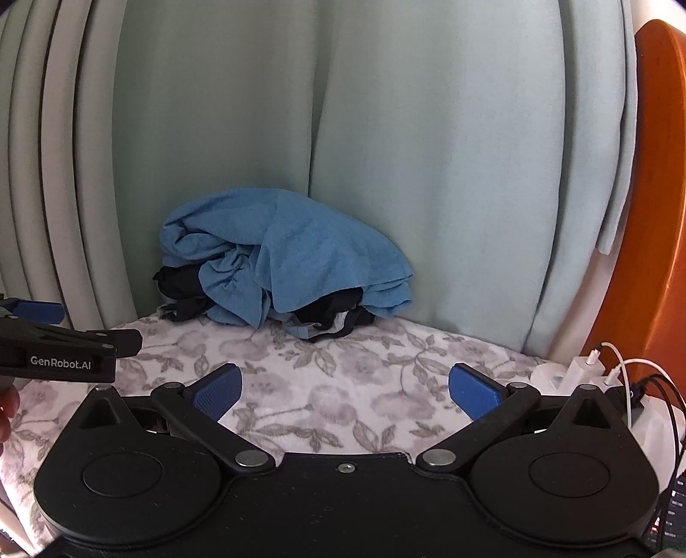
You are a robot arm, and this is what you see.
(1) Give me the depth of the spot at pixel (221, 197).
Solution: Close to 46.3 cm.
(2) Distance from the spot at pixel (356, 370) to the spot at pixel (594, 129)?
Solution: Best guess: 41.8 cm.
(3) How far does the spot at pixel (270, 126) sit from the spot at pixel (95, 254)?
Solution: Somewhere around 33.2 cm.
(4) How far into the scene is the spot at pixel (95, 254), counting from the camera?
Solution: Approximately 32.5 cm.
(5) the depth at the spot at pixel (594, 129)?
Solution: Approximately 25.9 cm.
(6) how far past the spot at pixel (497, 150) is the spot at pixel (270, 126), depth-wise
Solution: Depth difference is 12.4 cm.
(7) I want to know how far the spot at pixel (528, 356) is from the camera.
Solution: Approximately 42.4 cm.
(8) Tell me the distance from the viewpoint to the spot at pixel (356, 370).
Solution: Roughly 38.0 cm.
